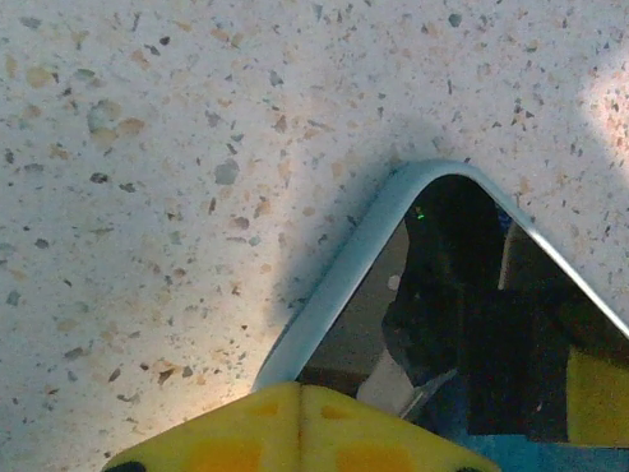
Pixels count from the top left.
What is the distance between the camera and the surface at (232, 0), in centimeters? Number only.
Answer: 8.9
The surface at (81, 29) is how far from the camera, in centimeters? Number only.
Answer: 7.8
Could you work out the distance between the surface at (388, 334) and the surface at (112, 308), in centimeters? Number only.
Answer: 5.5
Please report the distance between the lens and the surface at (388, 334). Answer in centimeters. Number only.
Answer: 10.4
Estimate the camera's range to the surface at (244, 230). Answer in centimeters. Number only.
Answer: 9.5
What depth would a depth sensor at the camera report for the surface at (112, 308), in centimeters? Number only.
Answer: 8.6
